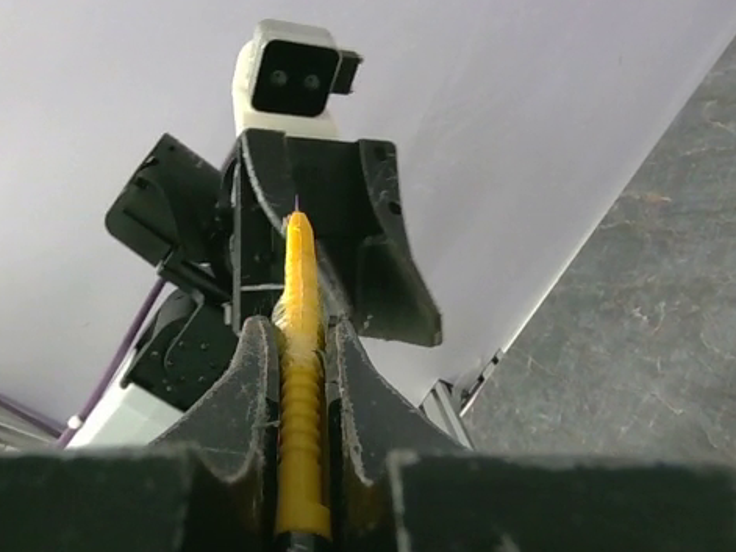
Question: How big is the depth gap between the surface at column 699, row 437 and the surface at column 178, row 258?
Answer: 106 millimeters.

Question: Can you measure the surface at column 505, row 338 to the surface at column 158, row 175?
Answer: 561 millimeters.

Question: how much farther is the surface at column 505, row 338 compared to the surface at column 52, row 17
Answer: 235 millimeters.

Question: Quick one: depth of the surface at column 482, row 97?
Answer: 677 millimeters.

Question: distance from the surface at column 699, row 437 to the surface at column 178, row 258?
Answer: 394 millimeters.

